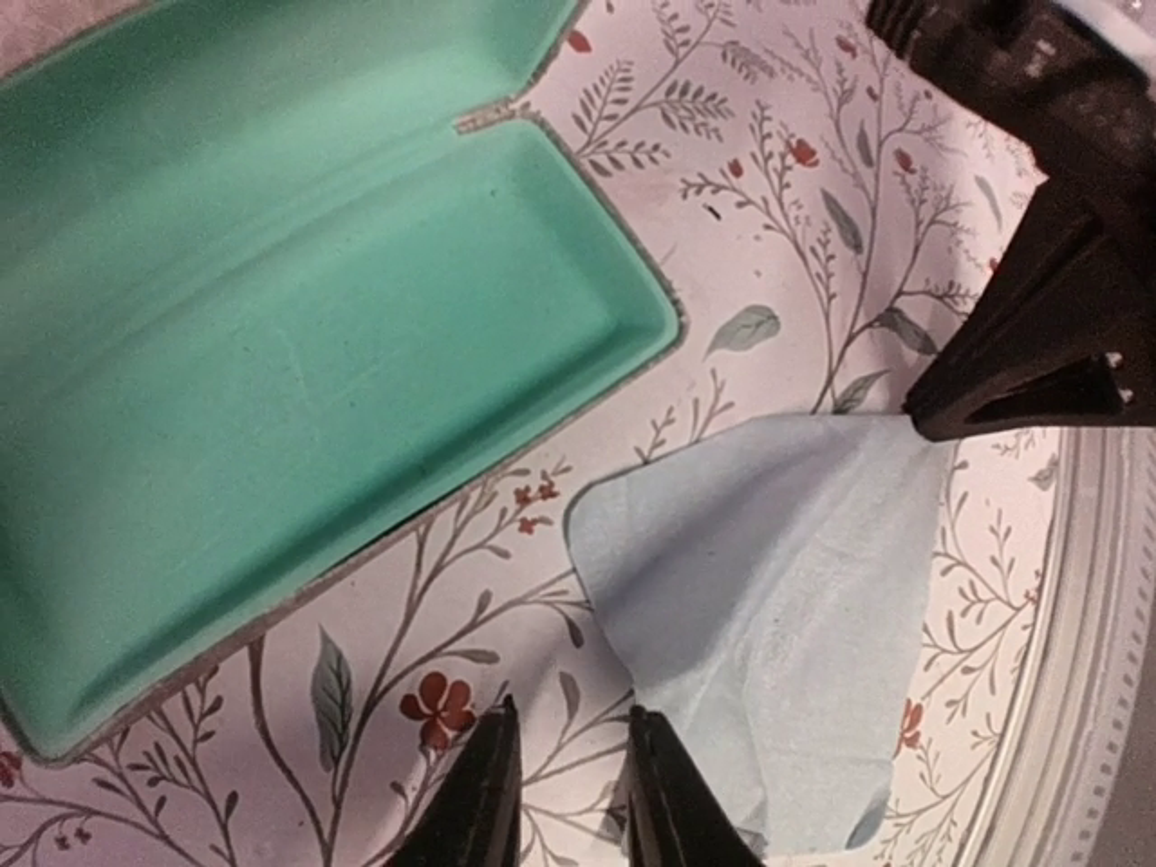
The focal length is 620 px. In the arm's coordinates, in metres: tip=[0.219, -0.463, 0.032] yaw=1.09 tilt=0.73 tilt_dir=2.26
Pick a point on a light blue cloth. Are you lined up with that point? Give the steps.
Light blue cloth: at (752, 564)
Going straight down, the gripper lands at: (532, 702)
Gap right in the picture ~ 0.051 m
Gap up in the picture ~ 0.028 m
Picture right, in the arm's axes = (cos(yaw), sin(yaw)) = (cos(1.09), sin(1.09)) = (0.462, 0.887)
Picture up, in the arm's axes = (-sin(yaw), cos(yaw)) = (-0.887, 0.462)
Move = gap right * picture right + gap up * picture up = 0.051 * (0.462, 0.887) + 0.028 * (-0.887, 0.462) = (-0.001, 0.058) m
Target = tip + move = (0.219, -0.463) + (-0.001, 0.058) = (0.218, -0.405) m
Length of the move = sqrt((-0.001)**2 + 0.058**2) = 0.058 m
Lined up (within 0.02 m)? 0.058 >= 0.02, so no
